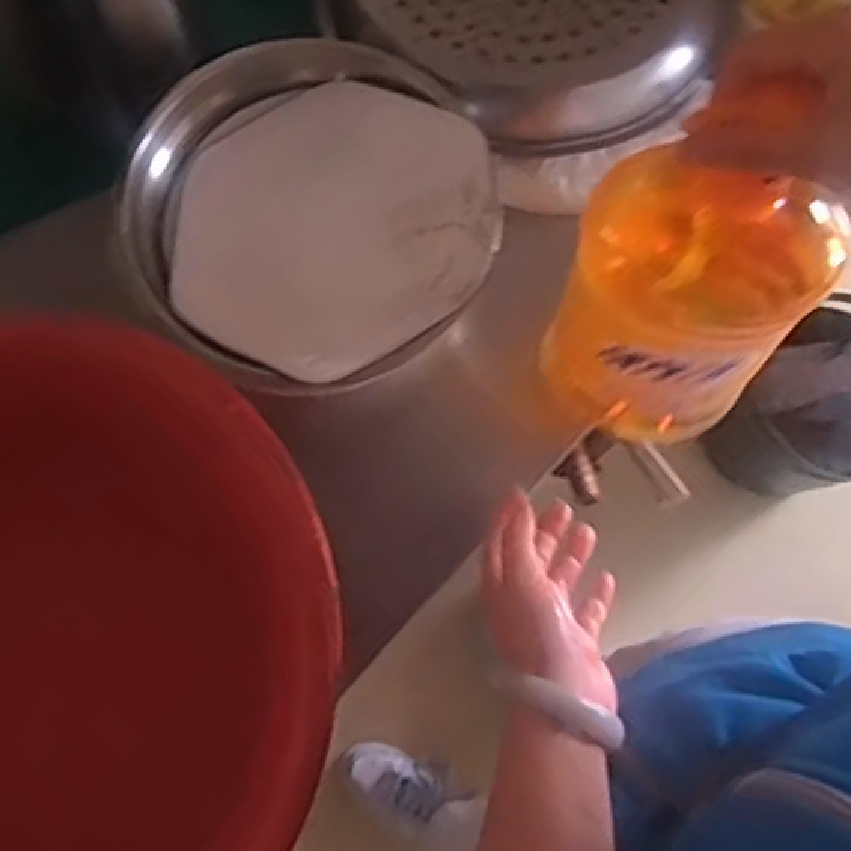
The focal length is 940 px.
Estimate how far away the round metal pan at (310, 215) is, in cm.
56.6
